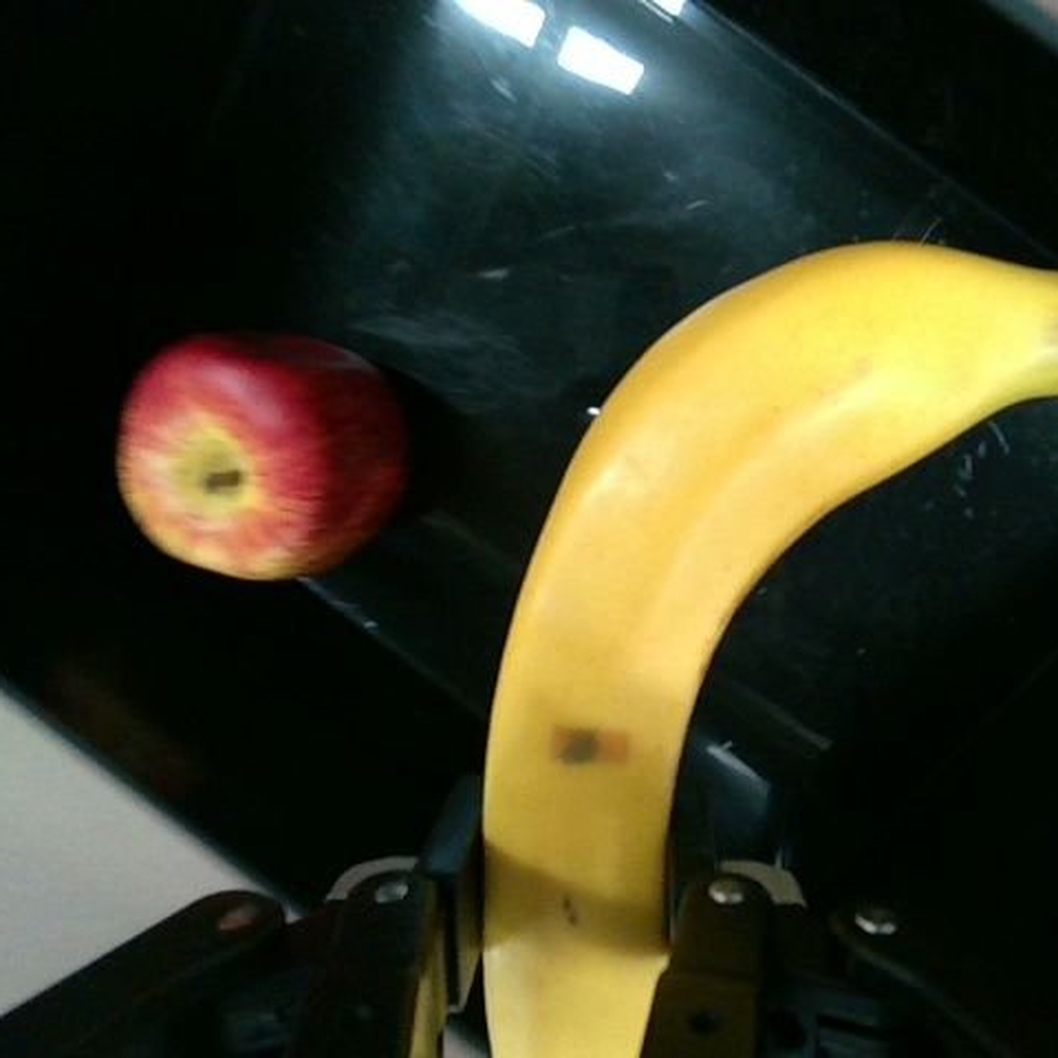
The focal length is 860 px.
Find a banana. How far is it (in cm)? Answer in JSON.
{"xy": [671, 554], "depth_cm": 12.7}
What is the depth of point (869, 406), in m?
0.118
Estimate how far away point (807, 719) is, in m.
0.268
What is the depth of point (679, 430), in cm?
12.3
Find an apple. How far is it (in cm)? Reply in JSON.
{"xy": [258, 457], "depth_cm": 21.4}
